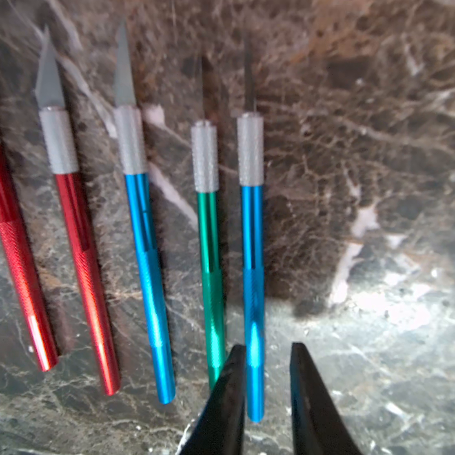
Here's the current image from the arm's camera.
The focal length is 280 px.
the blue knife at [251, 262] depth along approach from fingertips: 1.5cm
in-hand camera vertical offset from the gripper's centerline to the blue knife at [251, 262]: 2.7cm up
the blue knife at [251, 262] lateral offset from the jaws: 0.5cm left
